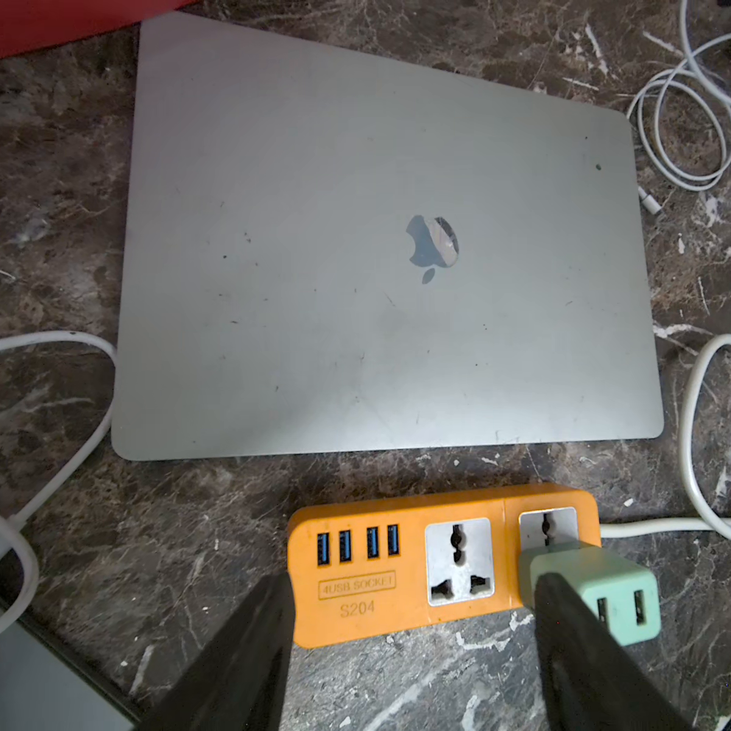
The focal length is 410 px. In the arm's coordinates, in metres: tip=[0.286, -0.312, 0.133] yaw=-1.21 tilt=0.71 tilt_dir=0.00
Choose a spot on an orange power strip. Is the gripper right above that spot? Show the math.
Orange power strip: at (400, 514)
Where the gripper would land: (350, 527)
Offset right in the image ≈ 0.023 m
Offset up in the image ≈ 0.004 m
Image right, in the arm's axes = (cos(yaw), sin(yaw)) = (cos(-1.21), sin(-1.21)) = (0.353, -0.936)
Image up, in the arm's axes = (-sin(yaw), cos(yaw)) = (0.936, 0.353)
Move = offset right × image right + offset up × image up = 0.023 × (0.353, -0.936) + 0.004 × (0.936, 0.353) = (0.012, -0.020) m
New position = tip + move = (0.286, -0.312) + (0.012, -0.020) = (0.298, -0.332) m
Length of the move = √(0.012² + (-0.020)²) = 0.023 m
Lined up (within 0.02 m)? 0.023 ≥ 0.02, so no
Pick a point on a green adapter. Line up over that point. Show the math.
Green adapter: at (609, 596)
Where the gripper would land: (350, 527)
Offset right in the image ≈ 0.096 m
Offset up in the image ≈ -0.022 m
Image right, in the arm's axes = (cos(yaw), sin(yaw)) = (cos(-1.21), sin(-1.21)) = (0.353, -0.936)
Image up, in the arm's axes = (-sin(yaw), cos(yaw)) = (0.936, 0.353)
Move = offset right × image right + offset up × image up = 0.096 × (0.353, -0.936) + (-0.022) × (0.936, 0.353) = (0.013, -0.098) m
New position = tip + move = (0.286, -0.312) + (0.013, -0.098) = (0.299, -0.410) m
Length of the move = √(0.013² + (-0.098)²) = 0.099 m
Lined up to begin with (within 0.02 m)? 0.099 ≥ 0.02, so no
